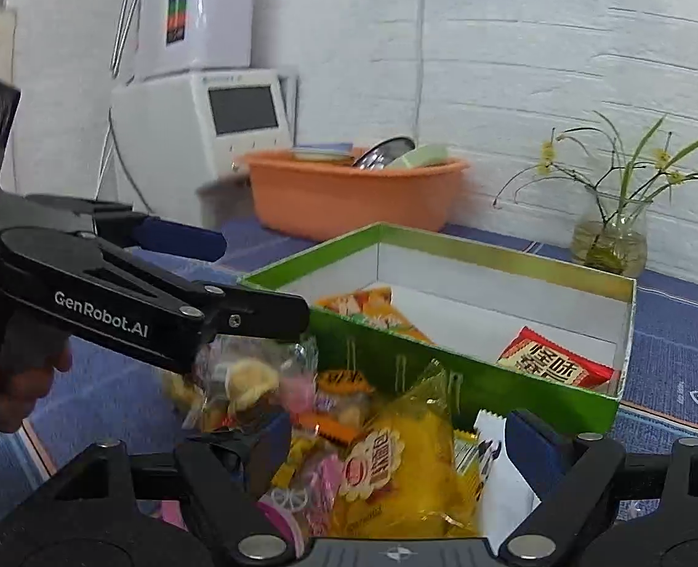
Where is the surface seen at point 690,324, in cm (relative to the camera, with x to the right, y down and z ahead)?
(39.3, 4.5, 42.1)

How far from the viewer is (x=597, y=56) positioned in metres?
0.543

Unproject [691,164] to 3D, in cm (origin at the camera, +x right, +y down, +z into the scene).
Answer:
(48.0, -17.8, 50.1)

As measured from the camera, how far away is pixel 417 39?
28.19 inches

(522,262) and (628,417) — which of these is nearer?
(628,417)

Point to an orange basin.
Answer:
(349, 197)

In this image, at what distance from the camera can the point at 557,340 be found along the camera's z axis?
39.0 centimetres

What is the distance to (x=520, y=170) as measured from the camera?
2.233ft

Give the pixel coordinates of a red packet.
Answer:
(553, 366)

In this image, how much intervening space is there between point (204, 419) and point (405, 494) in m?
0.132

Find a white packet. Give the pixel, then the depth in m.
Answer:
[500, 486], 0.168 m

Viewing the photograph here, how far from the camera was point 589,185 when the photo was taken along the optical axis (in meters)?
0.532

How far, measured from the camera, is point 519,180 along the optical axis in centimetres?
68.6

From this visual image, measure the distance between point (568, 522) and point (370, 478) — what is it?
12.7 centimetres

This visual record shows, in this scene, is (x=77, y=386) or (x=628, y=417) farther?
(x=77, y=386)

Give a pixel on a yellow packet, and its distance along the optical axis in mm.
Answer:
(405, 468), 166 mm

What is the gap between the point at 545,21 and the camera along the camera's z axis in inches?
22.61

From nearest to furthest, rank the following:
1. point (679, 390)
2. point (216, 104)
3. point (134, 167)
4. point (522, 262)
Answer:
point (679, 390), point (522, 262), point (216, 104), point (134, 167)

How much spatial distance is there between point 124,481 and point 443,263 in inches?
16.64

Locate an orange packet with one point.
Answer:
(374, 314)

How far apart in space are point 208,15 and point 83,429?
0.778 metres

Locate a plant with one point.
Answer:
(627, 176)

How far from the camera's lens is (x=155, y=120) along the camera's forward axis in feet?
2.814
